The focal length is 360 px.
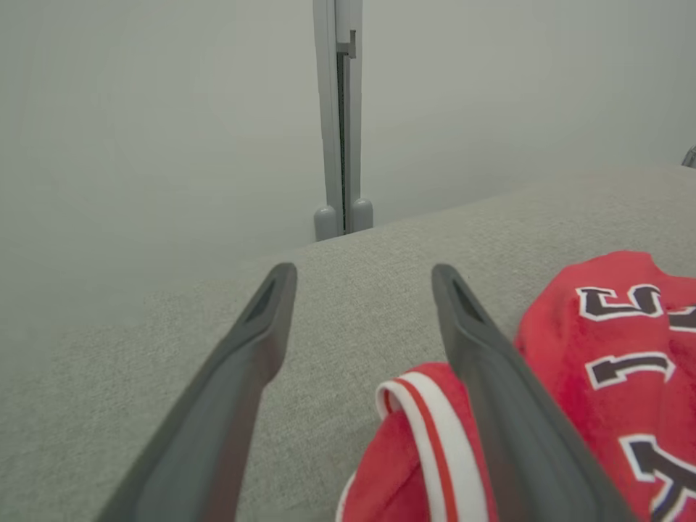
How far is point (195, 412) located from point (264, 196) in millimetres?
516

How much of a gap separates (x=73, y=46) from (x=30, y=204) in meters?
0.201

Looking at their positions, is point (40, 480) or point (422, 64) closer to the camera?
point (40, 480)

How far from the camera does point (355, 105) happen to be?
0.525 m

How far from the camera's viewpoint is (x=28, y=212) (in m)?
0.459

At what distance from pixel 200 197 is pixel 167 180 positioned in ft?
0.157

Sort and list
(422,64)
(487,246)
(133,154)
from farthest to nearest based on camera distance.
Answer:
(422,64), (133,154), (487,246)

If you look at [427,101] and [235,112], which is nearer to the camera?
[235,112]

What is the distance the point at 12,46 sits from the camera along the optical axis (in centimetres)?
36.4

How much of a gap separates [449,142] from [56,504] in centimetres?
63.3

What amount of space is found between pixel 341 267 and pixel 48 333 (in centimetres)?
20.8

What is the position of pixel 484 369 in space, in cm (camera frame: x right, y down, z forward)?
(2.8, 2.3, 7.2)

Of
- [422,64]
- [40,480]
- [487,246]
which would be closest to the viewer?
[40,480]

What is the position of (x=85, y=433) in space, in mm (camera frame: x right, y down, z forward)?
(-130, 86, 183)

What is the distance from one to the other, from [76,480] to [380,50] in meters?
0.538

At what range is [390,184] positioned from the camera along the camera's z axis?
0.624 m

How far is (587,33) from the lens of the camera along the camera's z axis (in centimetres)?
57.5

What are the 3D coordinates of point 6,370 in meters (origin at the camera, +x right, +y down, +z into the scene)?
(-0.209, 0.067, 0.226)

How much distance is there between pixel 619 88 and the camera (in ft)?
2.201

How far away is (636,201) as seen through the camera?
0.356m

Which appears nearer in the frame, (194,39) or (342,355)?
(342,355)

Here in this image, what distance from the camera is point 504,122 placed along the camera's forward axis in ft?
2.055

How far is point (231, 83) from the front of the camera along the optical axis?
0.453 m
